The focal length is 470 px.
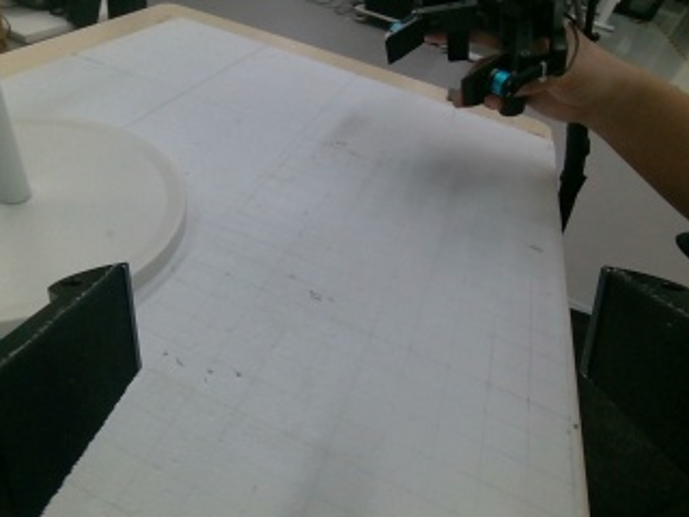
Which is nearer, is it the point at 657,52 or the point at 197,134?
the point at 197,134

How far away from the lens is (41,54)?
442 millimetres

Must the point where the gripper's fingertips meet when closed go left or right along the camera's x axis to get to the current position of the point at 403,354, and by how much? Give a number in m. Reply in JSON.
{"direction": "right", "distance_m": 0.032}

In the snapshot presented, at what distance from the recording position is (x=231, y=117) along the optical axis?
1.427 feet

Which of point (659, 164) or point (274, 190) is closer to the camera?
point (274, 190)

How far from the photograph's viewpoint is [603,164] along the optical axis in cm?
235.2

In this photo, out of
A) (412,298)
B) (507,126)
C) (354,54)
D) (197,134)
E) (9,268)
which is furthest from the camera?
(354,54)

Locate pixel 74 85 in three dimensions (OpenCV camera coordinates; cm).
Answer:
(-24.9, -16.0, 41.3)

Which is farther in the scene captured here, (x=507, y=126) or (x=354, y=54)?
(x=354, y=54)

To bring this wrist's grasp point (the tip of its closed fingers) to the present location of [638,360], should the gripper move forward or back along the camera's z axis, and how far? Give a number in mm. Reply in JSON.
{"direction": "back", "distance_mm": 30}

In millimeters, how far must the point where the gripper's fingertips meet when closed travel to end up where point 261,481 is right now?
130

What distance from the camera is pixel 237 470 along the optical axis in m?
0.201

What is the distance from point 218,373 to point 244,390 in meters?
0.016

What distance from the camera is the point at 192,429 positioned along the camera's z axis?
20.9 cm

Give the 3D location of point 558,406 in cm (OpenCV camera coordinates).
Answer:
(12.1, 8.4, 27.3)

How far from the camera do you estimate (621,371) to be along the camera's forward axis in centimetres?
8.8

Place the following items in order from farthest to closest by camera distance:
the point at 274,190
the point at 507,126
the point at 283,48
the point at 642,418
the point at 283,48 → the point at 507,126 → the point at 274,190 → the point at 642,418

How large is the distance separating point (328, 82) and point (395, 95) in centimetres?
8.2

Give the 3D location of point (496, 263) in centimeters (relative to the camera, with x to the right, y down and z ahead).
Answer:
(11.4, 0.4, 36.0)

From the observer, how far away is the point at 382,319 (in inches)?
11.37

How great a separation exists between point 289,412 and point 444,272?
161 mm

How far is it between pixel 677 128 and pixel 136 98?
1.550ft

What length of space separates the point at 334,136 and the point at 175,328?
10.63 inches

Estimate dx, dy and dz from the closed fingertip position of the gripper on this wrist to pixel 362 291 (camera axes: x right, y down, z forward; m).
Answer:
(0.009, 0.014, 0.189)

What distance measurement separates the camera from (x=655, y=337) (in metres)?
0.081

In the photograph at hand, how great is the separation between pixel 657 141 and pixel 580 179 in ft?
0.272

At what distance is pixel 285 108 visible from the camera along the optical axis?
0.473m
